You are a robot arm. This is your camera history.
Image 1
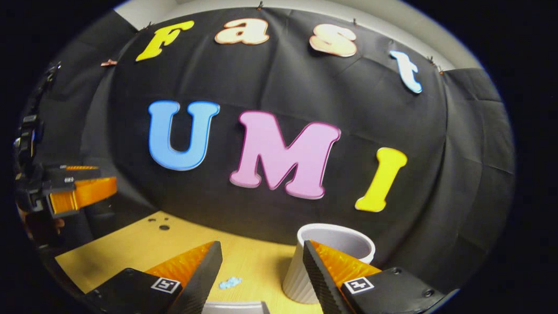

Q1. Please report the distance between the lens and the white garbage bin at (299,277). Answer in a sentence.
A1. That's 30.4 centimetres.

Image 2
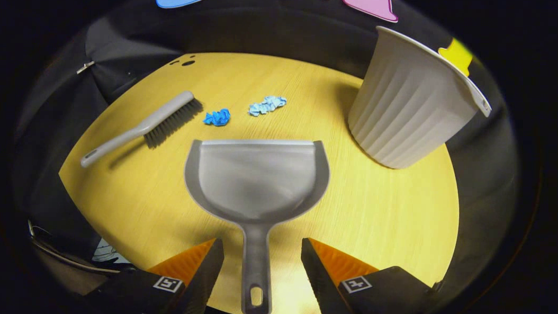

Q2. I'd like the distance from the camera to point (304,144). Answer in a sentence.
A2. I'd say 26.6 centimetres.

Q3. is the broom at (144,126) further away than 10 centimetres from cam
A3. yep

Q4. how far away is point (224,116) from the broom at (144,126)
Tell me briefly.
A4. Looks like 15.0 centimetres.

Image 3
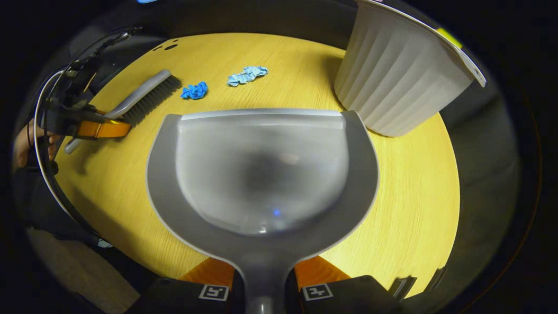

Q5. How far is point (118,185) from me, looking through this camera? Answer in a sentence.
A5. Point (118,185) sits about 17.6 centimetres away.

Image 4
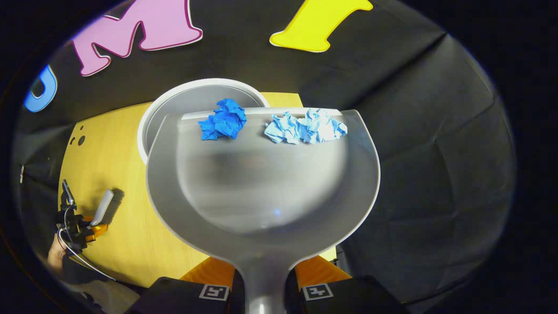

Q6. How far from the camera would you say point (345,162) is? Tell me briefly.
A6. 16.9 centimetres from the camera.

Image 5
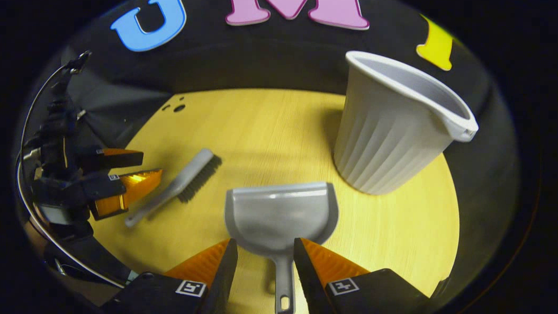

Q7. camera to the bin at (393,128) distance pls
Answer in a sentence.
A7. It's 16.1 centimetres away.

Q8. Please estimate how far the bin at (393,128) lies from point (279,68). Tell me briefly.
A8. About 42.5 centimetres, straight-line.

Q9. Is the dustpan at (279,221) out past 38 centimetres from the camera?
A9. nope

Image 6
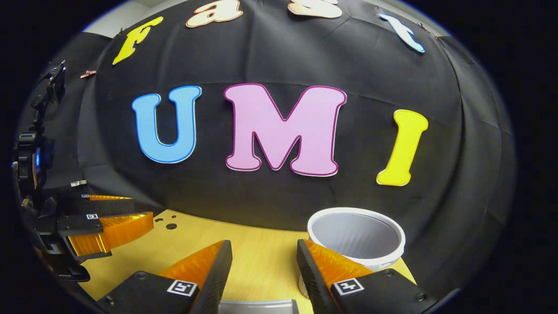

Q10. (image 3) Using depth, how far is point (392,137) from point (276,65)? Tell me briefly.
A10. 28.6 centimetres or so.

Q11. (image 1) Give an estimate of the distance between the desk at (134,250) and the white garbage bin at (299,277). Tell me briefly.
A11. 55.9 centimetres

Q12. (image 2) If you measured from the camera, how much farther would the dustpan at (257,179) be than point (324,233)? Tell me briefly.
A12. 3.5 centimetres.

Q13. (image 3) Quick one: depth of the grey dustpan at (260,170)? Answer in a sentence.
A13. It's roughly 16.6 centimetres from the lens.

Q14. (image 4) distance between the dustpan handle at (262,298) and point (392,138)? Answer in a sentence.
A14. It's about 73.8 centimetres.

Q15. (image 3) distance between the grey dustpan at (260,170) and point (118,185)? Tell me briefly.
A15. Close to 24.1 centimetres.

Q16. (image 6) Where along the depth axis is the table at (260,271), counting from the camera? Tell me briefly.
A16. 38.0 centimetres or so.

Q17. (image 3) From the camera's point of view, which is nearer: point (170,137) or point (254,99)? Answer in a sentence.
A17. Point (170,137) sits closer.

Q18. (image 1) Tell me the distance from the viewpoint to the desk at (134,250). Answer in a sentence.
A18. I'd say 33.2 centimetres.

